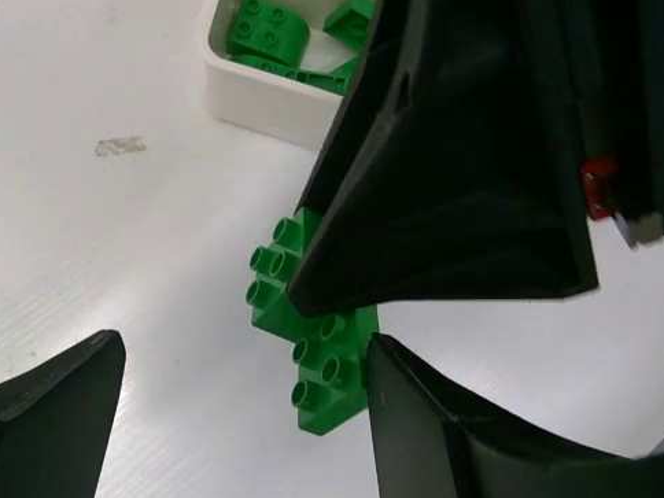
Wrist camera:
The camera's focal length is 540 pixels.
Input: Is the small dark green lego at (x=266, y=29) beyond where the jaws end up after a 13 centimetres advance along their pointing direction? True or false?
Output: True
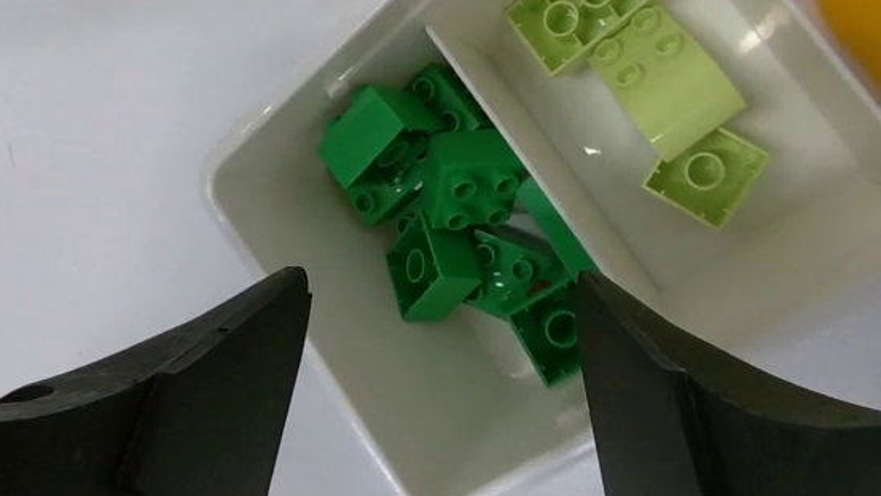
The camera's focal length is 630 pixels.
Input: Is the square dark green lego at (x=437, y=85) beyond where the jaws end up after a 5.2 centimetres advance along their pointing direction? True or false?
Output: True
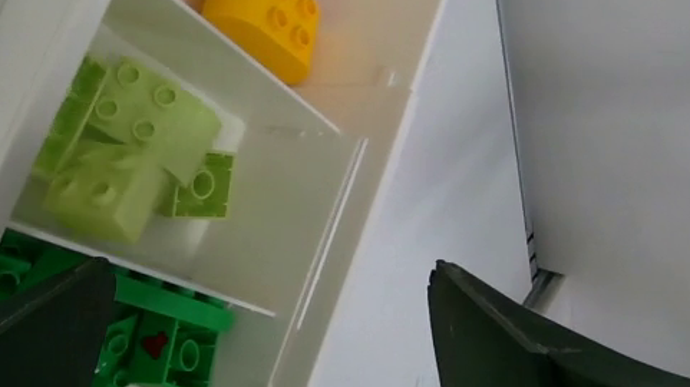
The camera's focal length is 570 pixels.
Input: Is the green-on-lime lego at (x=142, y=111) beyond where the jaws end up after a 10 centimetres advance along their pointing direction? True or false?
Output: False
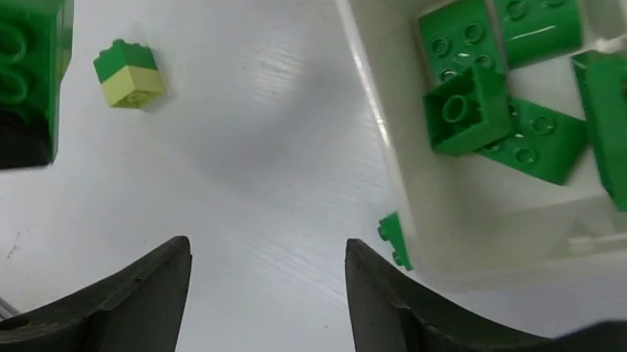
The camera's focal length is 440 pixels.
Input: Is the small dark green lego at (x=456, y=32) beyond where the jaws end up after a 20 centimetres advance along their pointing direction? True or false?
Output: False
